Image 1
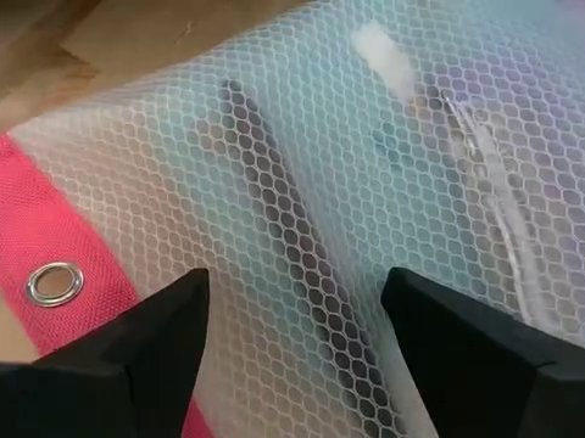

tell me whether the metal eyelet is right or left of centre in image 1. Left.
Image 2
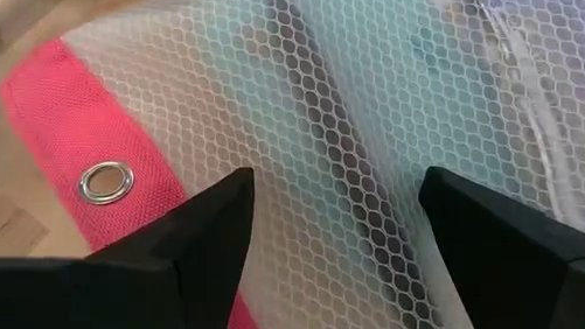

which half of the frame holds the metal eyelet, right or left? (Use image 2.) Left.
